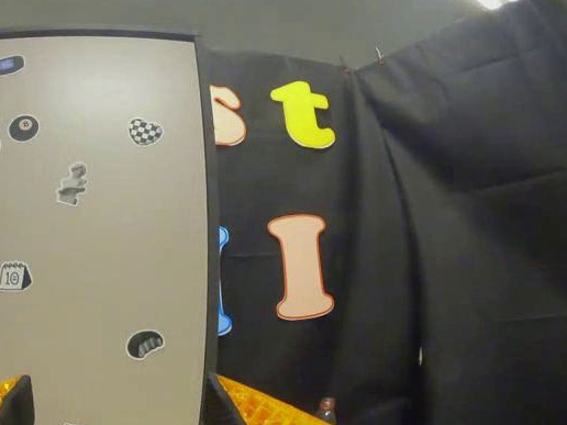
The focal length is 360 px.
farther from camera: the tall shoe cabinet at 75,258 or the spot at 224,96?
The spot at 224,96 sits farther back.
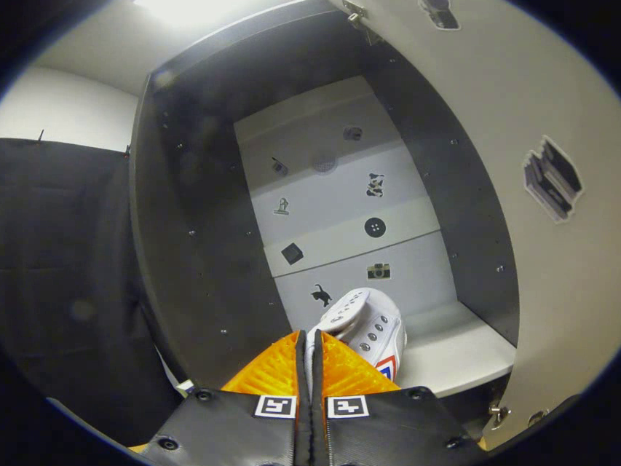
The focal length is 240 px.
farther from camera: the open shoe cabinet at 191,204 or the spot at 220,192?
The spot at 220,192 sits farther back.
